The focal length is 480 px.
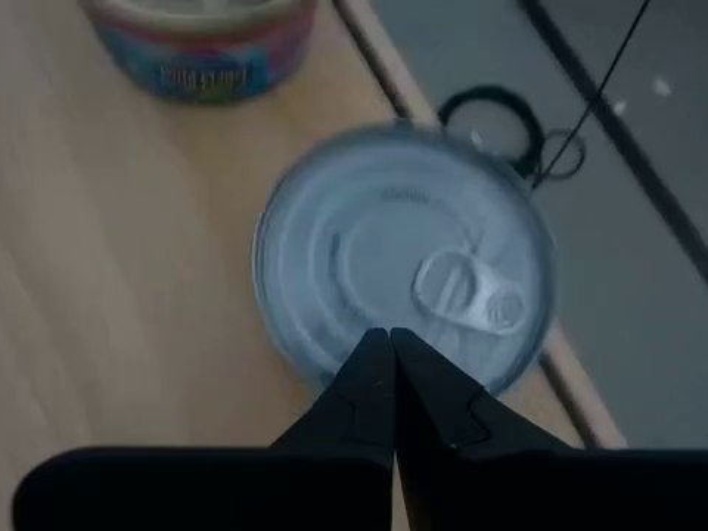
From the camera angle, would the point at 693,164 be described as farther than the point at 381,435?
Yes

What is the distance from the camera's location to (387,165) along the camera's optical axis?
0.458ft

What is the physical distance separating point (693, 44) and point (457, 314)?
1683mm

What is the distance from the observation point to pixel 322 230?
0.131 metres

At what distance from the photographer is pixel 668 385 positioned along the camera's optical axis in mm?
1095

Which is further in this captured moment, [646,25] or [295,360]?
[646,25]

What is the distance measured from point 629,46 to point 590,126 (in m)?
0.305

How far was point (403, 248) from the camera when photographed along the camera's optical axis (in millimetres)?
135

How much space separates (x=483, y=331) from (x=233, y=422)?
0.079m

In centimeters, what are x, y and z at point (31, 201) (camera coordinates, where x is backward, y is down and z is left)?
(-15.0, -2.1, 10.4)

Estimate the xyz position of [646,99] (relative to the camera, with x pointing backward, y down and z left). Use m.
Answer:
(-1.300, -0.445, -0.784)

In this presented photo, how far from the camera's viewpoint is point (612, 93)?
1291mm

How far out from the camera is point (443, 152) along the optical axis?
0.472 feet

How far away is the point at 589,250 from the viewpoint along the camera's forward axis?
3.787ft

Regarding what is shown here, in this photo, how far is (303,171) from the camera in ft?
0.436

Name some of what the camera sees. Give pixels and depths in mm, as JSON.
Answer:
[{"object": "silver can", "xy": [403, 278], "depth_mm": 133}]

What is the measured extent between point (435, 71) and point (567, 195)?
45.1 centimetres

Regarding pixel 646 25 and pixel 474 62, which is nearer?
pixel 474 62
